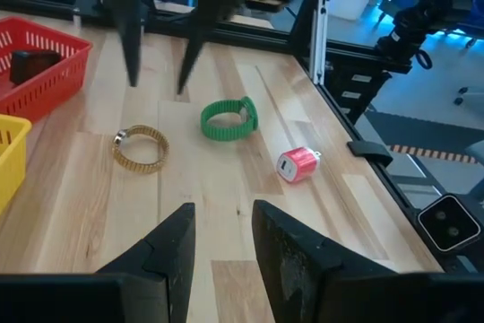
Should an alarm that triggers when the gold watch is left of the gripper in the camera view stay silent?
no
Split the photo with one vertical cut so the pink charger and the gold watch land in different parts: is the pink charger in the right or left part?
right
